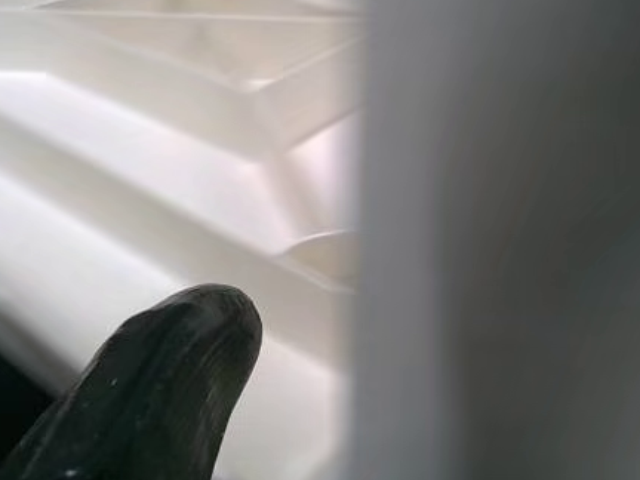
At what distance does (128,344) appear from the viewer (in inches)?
2.70

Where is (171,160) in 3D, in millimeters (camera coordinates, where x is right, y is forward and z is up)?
(-59, 245, 32)

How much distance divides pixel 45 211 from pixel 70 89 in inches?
4.08

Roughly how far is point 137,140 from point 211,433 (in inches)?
7.67

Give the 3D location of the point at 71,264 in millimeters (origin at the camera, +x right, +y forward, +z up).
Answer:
(-80, 201, -8)

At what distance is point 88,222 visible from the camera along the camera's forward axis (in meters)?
0.211

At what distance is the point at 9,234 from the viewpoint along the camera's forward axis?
0.696ft

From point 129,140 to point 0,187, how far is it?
0.169ft

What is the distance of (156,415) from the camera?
0.073 metres

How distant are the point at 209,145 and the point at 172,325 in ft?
0.627

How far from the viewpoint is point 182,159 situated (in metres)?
0.246

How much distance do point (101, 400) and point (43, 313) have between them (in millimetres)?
130

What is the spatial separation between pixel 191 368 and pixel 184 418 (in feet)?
0.039

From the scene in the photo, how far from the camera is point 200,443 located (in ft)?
0.275

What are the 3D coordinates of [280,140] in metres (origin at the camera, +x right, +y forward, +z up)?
(-0.017, 0.260, 0.043)

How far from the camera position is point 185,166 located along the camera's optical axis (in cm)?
24.2

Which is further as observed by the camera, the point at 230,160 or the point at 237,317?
the point at 230,160

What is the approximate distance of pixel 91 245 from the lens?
0.204 meters

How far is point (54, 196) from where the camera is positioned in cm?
22.5
